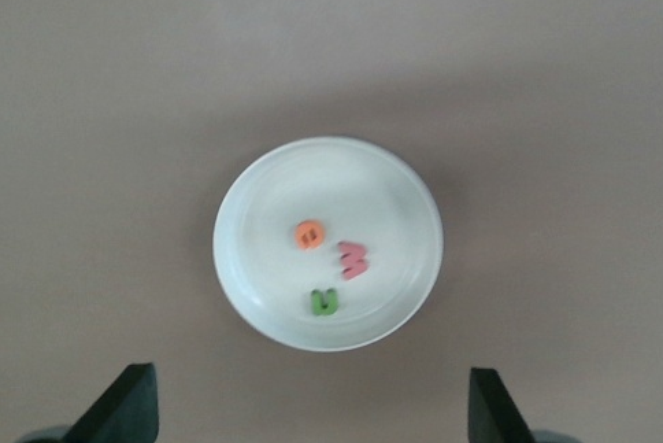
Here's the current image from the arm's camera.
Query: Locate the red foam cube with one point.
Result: No red foam cube in view, so I can't say.
